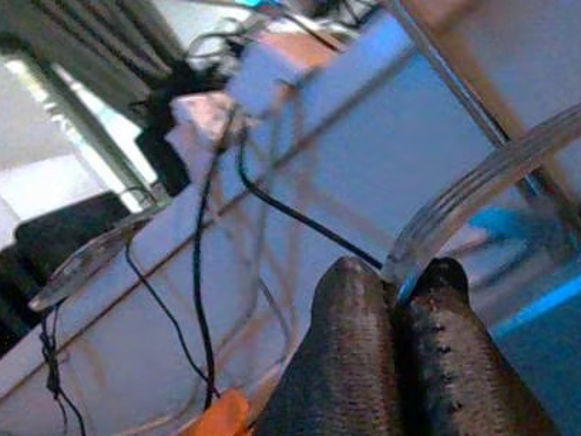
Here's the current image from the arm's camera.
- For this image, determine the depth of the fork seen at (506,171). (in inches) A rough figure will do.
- 4 inches.
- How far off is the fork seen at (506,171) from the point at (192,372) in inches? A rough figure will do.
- 23 inches.
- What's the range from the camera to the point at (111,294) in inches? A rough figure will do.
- 24 inches.
